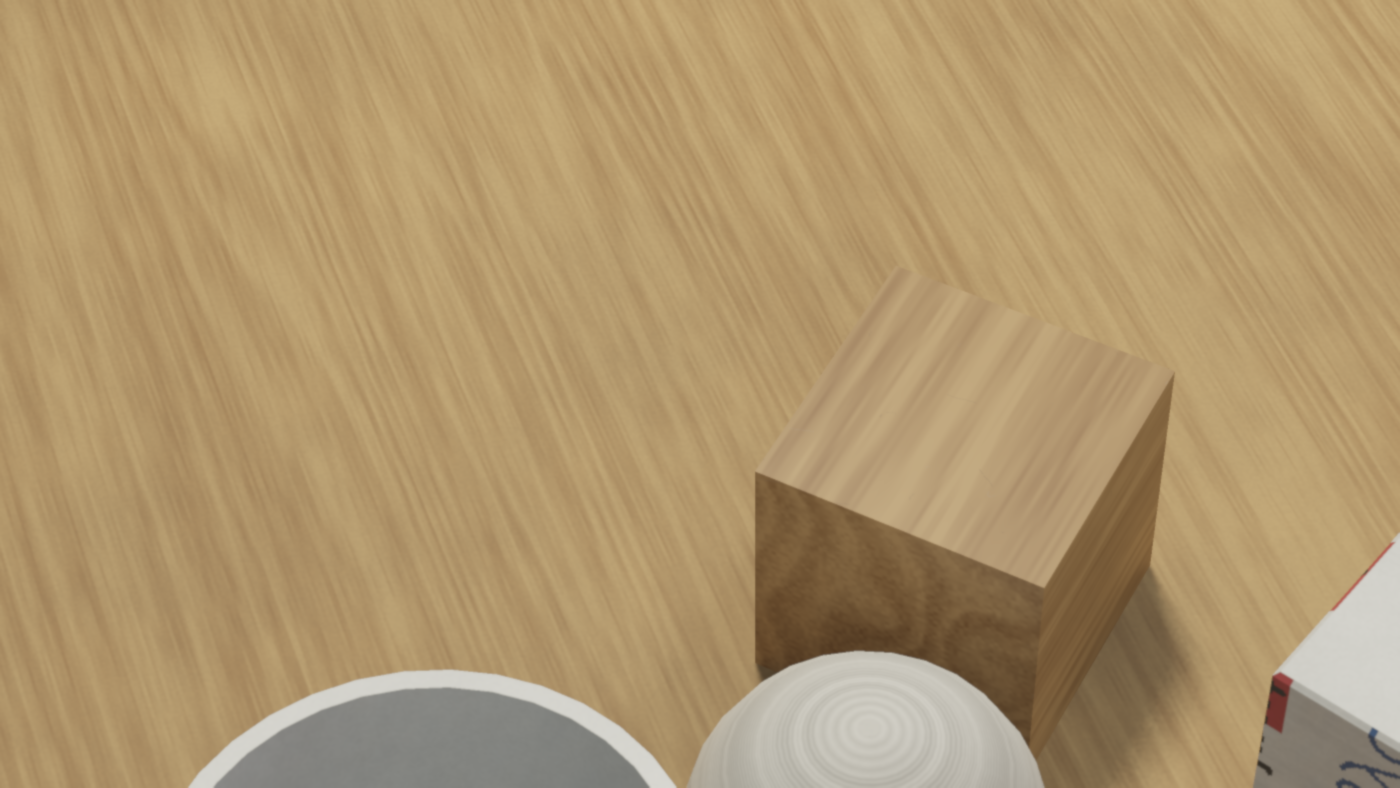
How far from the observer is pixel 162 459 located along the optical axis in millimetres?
655

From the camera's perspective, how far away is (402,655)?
0.626 meters

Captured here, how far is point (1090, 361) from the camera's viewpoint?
23.66 inches

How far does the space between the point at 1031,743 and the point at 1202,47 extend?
0.579 feet

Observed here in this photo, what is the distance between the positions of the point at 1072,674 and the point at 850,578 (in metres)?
0.045

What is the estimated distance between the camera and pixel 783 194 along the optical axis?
27.41 inches

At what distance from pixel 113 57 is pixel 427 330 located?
9.7cm

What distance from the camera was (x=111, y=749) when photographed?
61.4 centimetres

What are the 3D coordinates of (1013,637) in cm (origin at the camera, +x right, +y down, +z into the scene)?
(4.9, 3.8, 58.3)

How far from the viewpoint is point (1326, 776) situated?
0.533 m

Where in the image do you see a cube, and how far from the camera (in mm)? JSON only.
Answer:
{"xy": [962, 499], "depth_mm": 582}

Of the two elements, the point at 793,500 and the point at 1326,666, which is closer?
the point at 1326,666

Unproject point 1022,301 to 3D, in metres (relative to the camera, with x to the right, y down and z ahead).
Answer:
(0.059, -0.017, 0.678)

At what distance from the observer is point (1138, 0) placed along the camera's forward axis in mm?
730

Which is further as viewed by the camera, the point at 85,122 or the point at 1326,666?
the point at 85,122

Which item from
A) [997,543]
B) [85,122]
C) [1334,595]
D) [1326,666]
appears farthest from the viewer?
[85,122]

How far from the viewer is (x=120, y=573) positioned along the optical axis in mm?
638
